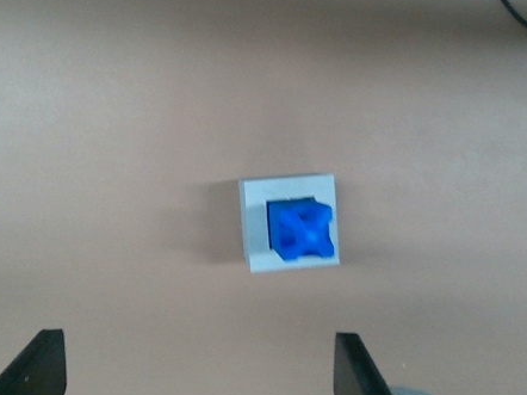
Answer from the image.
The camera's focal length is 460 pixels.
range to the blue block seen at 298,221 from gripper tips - 0.255 m
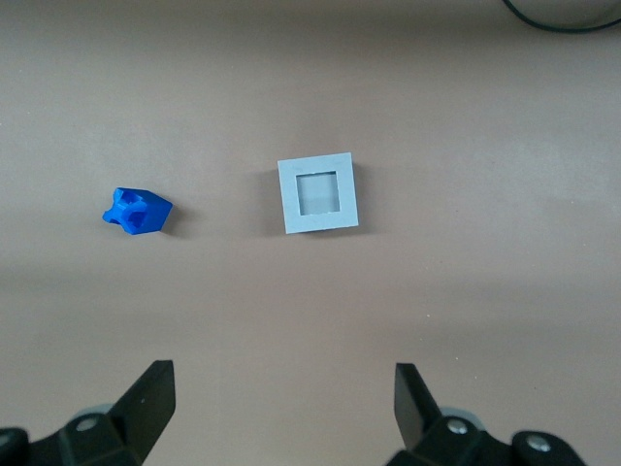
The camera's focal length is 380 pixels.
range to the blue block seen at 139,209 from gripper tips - 0.373 m
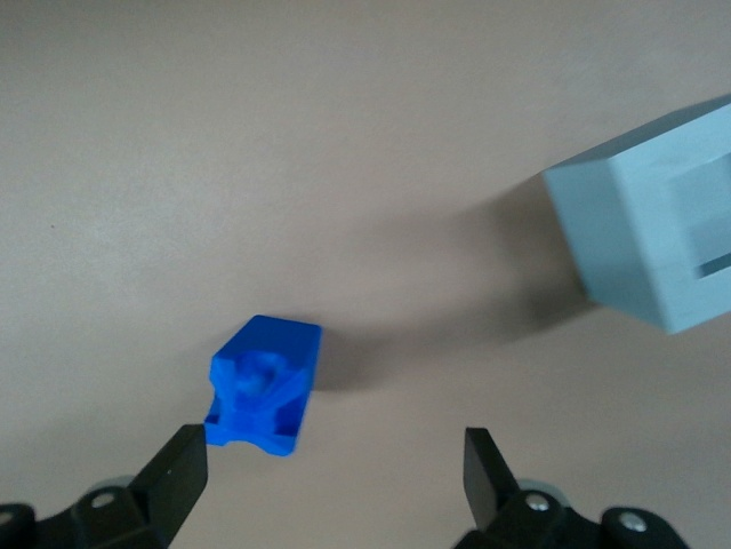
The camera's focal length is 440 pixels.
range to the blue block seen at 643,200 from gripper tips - 0.166 m
